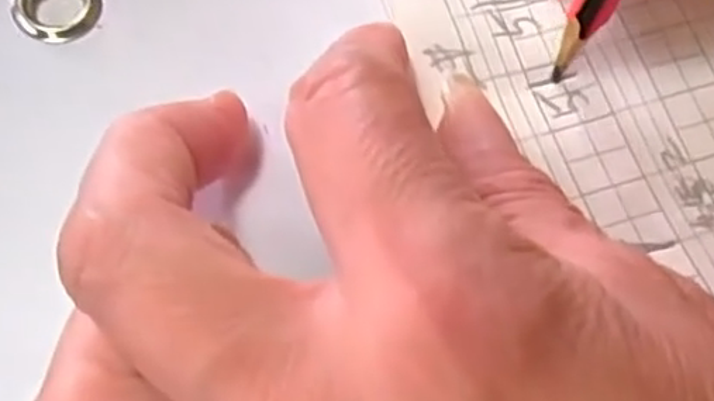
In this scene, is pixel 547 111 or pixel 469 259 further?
pixel 547 111

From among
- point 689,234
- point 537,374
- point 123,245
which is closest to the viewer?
point 537,374

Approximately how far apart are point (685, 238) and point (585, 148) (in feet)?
0.080

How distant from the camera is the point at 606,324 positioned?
0.299 feet

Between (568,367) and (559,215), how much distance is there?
4.4cm

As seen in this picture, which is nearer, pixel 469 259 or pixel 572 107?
pixel 469 259

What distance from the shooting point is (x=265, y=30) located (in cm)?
17.2

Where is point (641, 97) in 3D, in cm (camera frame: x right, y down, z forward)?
(5.5, -2.0, 16.5)

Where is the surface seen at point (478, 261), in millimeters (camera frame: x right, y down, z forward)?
(13, 6, 92)

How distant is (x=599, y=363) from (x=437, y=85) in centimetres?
8.6

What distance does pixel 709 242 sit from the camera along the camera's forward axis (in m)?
0.152

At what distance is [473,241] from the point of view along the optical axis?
0.307 feet

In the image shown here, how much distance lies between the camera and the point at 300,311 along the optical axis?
108 millimetres

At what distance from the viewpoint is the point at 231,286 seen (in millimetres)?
109

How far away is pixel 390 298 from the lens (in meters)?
0.090

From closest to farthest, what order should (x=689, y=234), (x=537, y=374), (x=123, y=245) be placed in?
(x=537, y=374) → (x=123, y=245) → (x=689, y=234)

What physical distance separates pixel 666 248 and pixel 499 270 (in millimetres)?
73

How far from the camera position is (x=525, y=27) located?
6.74 inches

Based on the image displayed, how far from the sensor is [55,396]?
0.374 feet

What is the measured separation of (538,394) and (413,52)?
0.308 ft

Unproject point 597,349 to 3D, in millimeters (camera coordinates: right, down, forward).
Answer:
(25, 15, 89)

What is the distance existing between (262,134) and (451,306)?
8.2cm
